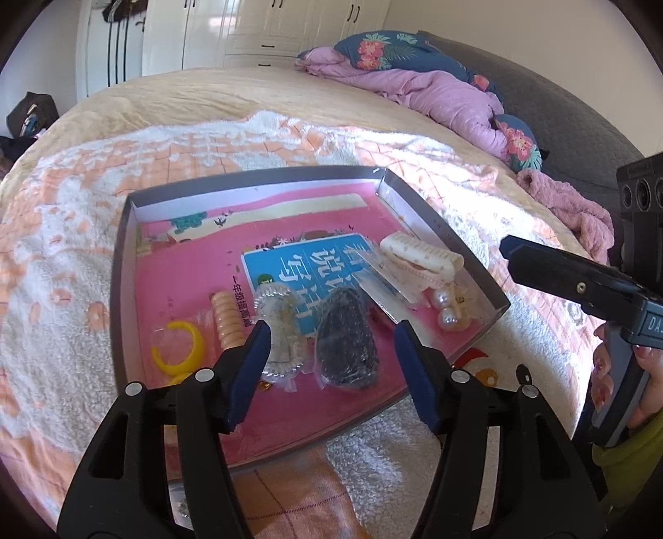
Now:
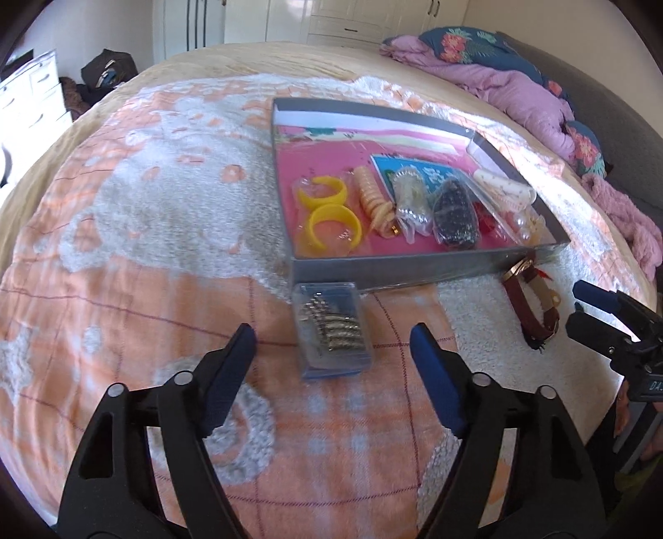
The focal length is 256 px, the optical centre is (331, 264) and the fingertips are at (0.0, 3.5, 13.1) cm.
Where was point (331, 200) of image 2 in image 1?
[182, 368]
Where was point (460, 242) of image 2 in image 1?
[351, 382]
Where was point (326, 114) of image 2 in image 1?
[193, 198]
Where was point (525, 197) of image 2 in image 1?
[448, 274]
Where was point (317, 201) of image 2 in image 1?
[168, 369]
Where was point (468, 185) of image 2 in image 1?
[369, 278]
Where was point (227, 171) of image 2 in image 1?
[91, 315]
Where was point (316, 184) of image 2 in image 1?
[170, 335]
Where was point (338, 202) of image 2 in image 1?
[189, 371]
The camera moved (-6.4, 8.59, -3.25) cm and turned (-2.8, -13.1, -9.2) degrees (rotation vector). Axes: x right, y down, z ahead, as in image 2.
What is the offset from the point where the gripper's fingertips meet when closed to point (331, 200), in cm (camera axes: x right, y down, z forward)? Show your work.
Same point in image 1: (182, 368)
Lens distortion: too large to triangulate
Estimated depth ≈ 17.4 cm
Right of the camera = (x − centre x) × depth / focal length = (331 − 331) × 17.4 / 256 = 0.0 cm
Down from the camera = (y − centre y) × depth / focal length = (200 − 264) × 17.4 / 256 = -4.3 cm
From the fingertips = (right, down, depth) − fingertips = (0.0, -4.3, 17.4) − (0.0, 3.5, 13.1) = (0.0, -7.8, 4.3) cm
Between the fingers? no
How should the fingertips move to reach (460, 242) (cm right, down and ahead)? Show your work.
Same point in image 1: (351, 382)
Lens distortion: too large to triangulate
Estimated depth ≈ 16.9 cm
Right of the camera ≈ 9.4 cm
Down from the camera ≈ -1.6 cm
From the fingertips = (right, down, depth) − fingertips = (9.4, -1.6, 16.9) − (0.0, 3.5, 13.1) = (9.4, -5.1, 3.8) cm
Between the fingers? no
